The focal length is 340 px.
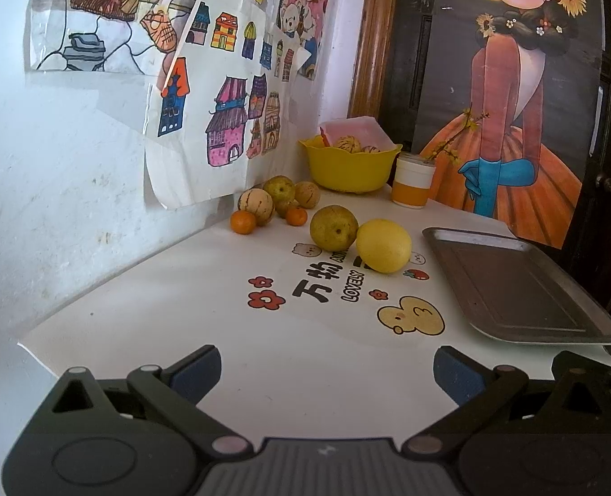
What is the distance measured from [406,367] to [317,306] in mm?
93

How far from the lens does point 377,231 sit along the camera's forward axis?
0.339m

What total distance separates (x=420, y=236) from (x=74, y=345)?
1.535 feet

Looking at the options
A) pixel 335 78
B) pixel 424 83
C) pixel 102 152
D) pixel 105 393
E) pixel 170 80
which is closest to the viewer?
pixel 105 393

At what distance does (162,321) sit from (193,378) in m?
0.125

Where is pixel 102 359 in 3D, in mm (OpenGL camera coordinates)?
(-129, -67, -172)

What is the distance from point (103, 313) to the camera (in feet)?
0.698

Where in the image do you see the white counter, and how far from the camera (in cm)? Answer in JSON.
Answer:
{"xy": [235, 360], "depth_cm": 20.0}

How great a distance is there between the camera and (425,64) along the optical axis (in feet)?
2.798

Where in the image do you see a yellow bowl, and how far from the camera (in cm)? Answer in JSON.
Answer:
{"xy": [347, 167], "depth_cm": 63.1}

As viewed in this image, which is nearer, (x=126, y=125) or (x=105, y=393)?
(x=105, y=393)

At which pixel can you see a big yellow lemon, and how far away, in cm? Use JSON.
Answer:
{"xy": [384, 246], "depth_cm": 33.4}

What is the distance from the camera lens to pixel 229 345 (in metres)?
0.212

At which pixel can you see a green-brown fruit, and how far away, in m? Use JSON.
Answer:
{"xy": [334, 228], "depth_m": 0.372}

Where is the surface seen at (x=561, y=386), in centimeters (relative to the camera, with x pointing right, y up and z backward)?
(7.0, -3.7, -6.5)

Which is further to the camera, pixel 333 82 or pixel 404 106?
pixel 404 106

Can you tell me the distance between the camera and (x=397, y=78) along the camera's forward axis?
0.897 meters

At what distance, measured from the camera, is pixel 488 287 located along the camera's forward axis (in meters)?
0.346

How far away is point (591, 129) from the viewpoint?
730mm

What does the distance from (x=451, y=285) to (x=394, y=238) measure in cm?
7.8

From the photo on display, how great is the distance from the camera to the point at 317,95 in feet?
2.409
